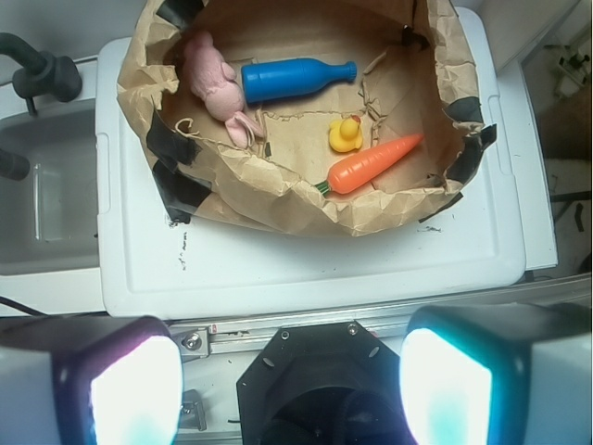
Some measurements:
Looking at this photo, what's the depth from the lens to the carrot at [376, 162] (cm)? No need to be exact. 28cm
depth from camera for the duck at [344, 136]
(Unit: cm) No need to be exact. 28cm
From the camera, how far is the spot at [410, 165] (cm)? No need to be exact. 29cm
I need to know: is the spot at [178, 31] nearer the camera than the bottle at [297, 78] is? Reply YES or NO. YES
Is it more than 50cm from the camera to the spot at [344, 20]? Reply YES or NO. NO
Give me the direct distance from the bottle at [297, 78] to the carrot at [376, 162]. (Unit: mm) 107mm
